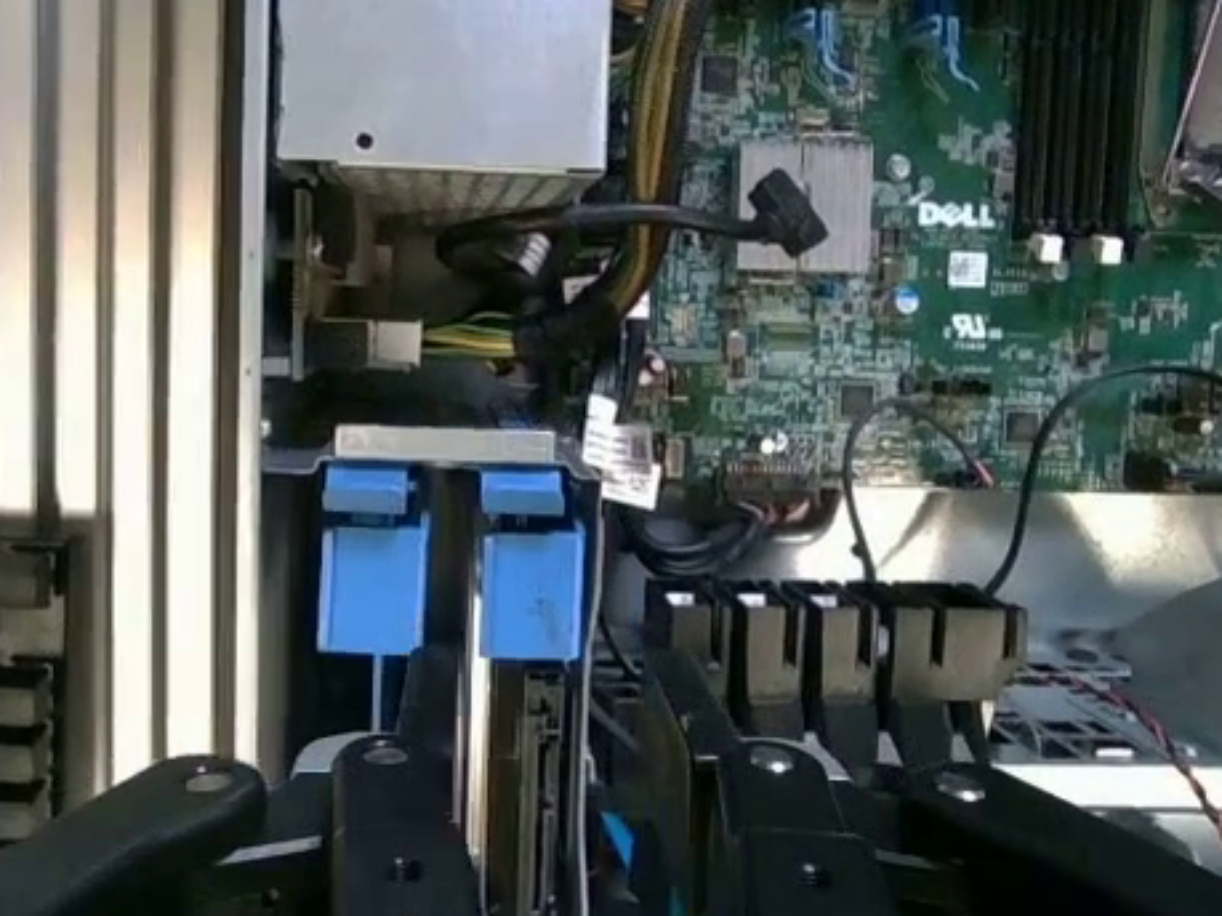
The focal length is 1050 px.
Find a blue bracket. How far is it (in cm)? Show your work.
Position in the image: (376, 523)
Endpoints: (370, 653), (377, 467)
Span in pixels = sqrt((377 - 370)^2 + (653 - 467)^2) = 186 px
Physical span ≈ 3.9 cm
Depth = focal length * physical span / span in pixels = 1050 * 3.9 / 186 = 22.0 cm
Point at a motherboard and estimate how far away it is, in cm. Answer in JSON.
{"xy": [1020, 27], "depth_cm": 34.7}
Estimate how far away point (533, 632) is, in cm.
21.6
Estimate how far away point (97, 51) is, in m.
0.357
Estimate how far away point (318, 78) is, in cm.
19.5
